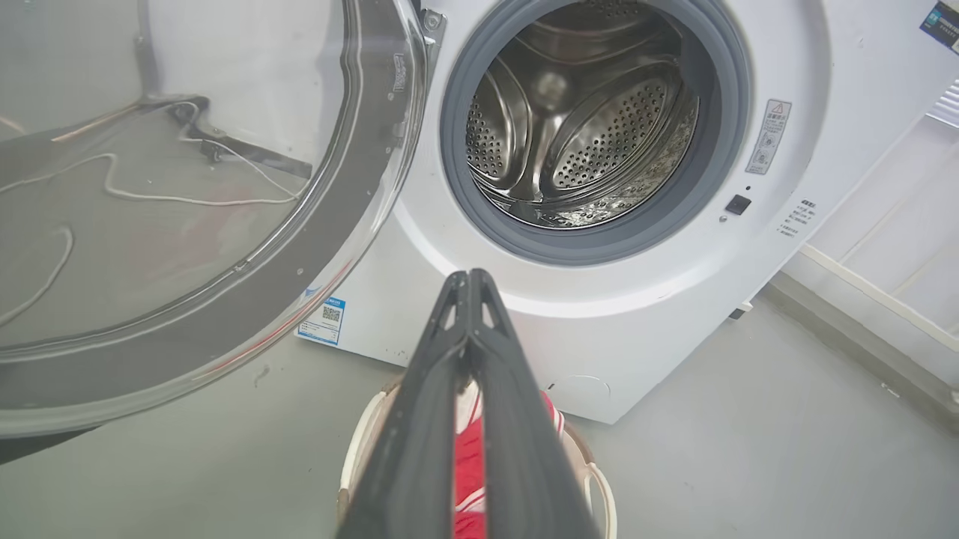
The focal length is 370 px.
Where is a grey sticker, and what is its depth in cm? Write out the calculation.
Position in the image: (769, 137)
Opposite edges: (757, 174), (781, 100)
Apparent size = √((781 − 757)² + (174 − 100)²) = 78 px
True size ≈ 8.1 cm
Depth = focal length × true size / apparent size = 370 × 8.1 / 78 = 38.4 cm
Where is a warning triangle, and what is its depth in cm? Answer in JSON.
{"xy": [778, 108], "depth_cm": 38.2}
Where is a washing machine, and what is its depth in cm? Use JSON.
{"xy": [621, 329], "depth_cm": 54.9}
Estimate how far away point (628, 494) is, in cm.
62.5
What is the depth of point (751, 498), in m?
0.693
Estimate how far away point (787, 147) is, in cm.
40.2
